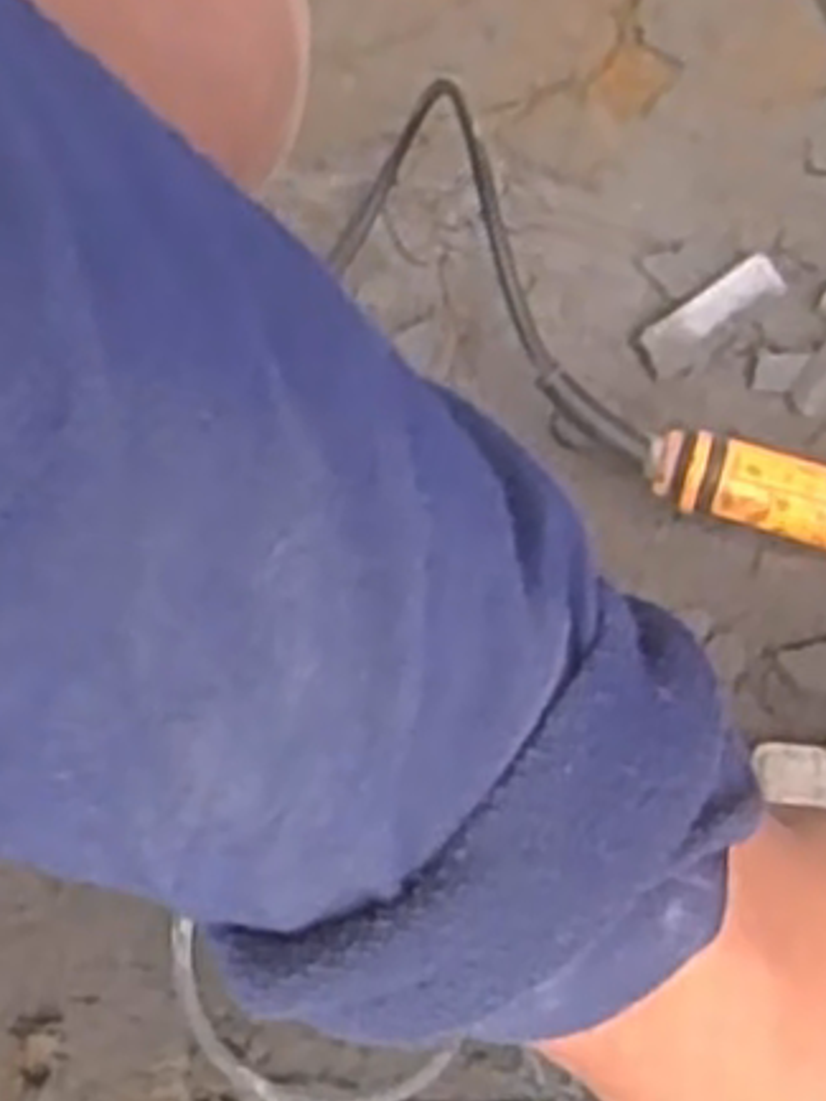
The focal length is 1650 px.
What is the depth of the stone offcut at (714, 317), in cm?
67.9
